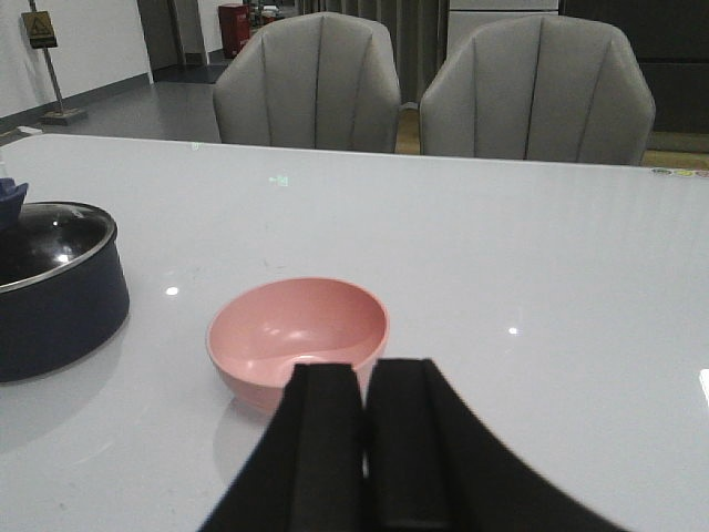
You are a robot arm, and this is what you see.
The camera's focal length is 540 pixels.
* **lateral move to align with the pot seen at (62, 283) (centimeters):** 23.1 left
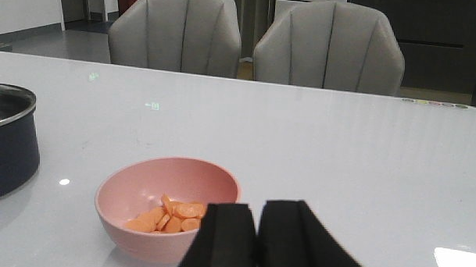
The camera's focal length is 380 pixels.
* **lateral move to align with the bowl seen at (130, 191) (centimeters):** 12.9 left
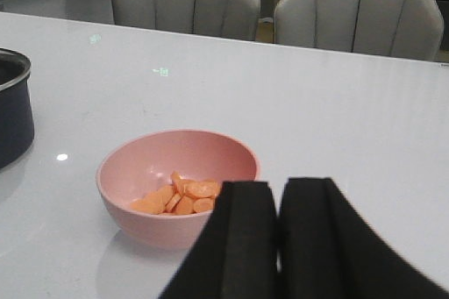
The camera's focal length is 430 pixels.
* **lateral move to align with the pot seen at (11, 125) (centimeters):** 26.7 left
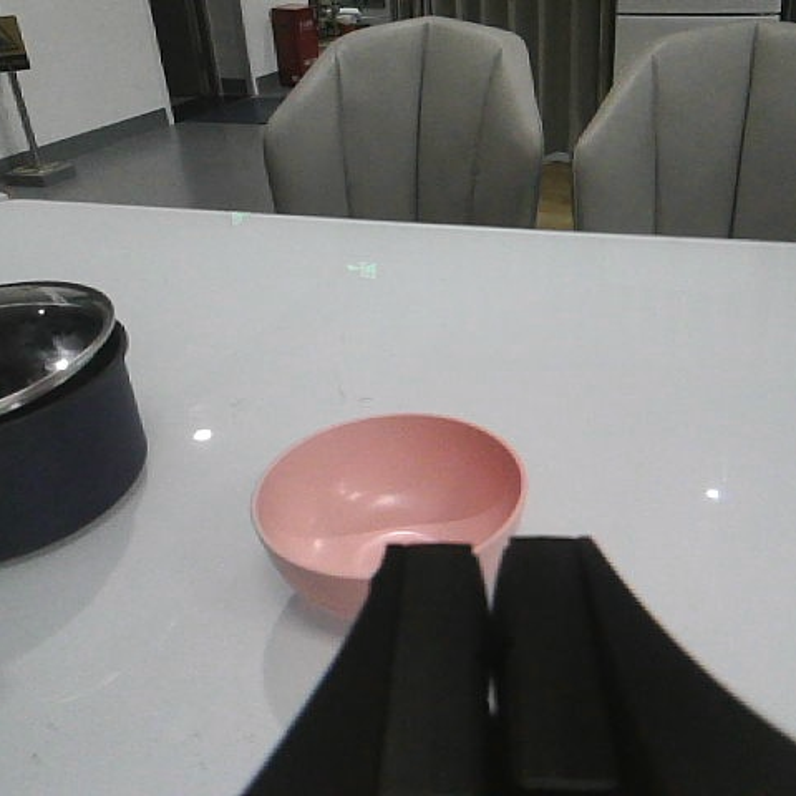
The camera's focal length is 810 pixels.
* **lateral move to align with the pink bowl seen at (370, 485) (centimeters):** 6.1 left
